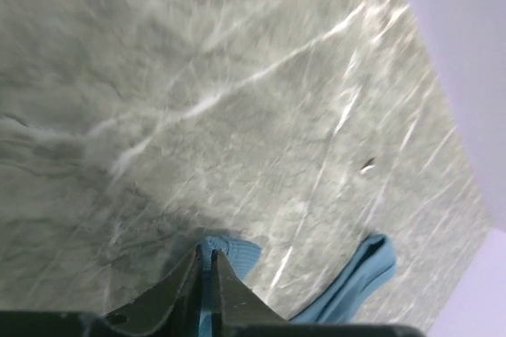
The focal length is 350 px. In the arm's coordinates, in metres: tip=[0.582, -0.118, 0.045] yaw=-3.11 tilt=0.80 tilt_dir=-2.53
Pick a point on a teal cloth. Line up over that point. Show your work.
Teal cloth: pixel (370, 268)
Spot straight below the gripper: (174, 233)
Gap right in the image ~ 0.197 m
Gap up in the image ~ -0.104 m
Image right, in the arm's axes = (cos(yaw), sin(yaw)) = (cos(-3.11), sin(-3.11)) = (-1.000, -0.032)
Image up, in the arm's axes = (-sin(yaw), cos(yaw)) = (0.032, -1.000)
Move = gap right * image right + gap up * image up = 0.197 * (-1.000, -0.032) + (-0.104) * (0.032, -1.000) = (-0.200, 0.098) m
Goal = tip + move = (0.582, -0.118) + (-0.200, 0.098) = (0.382, -0.020) m
Distance to move = sqrt((-0.200)**2 + 0.098**2) = 0.223 m
Lined up to begin with (within 0.02 m)? 0.223 >= 0.02, so no
